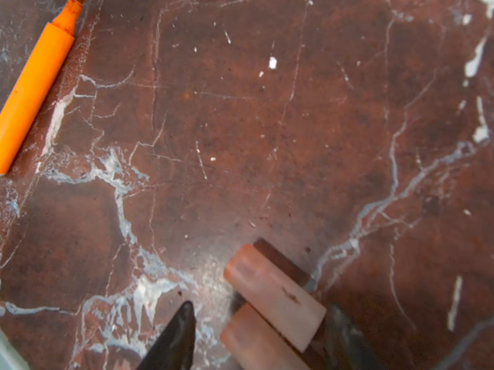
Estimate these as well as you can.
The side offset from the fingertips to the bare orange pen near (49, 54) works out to 125 mm to the left.
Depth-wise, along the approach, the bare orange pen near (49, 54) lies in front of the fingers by 119 mm.
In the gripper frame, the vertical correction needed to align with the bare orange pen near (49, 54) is 64 mm up.
